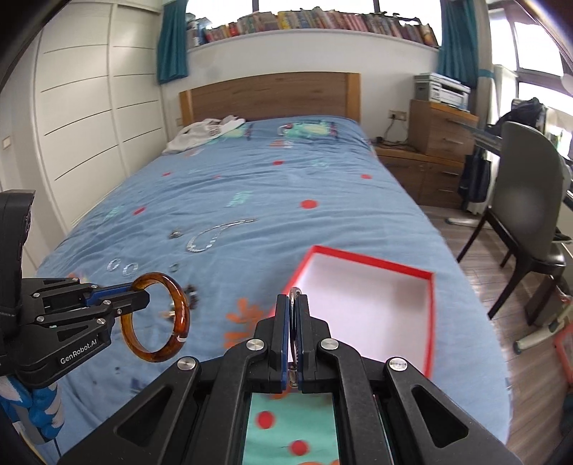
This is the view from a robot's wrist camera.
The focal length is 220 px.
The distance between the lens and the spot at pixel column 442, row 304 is 287 mm.
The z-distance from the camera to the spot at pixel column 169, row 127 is 1741 mm.
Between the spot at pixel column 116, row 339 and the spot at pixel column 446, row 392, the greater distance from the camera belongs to the spot at pixel column 116, row 339.
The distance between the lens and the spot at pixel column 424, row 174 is 1415 mm.
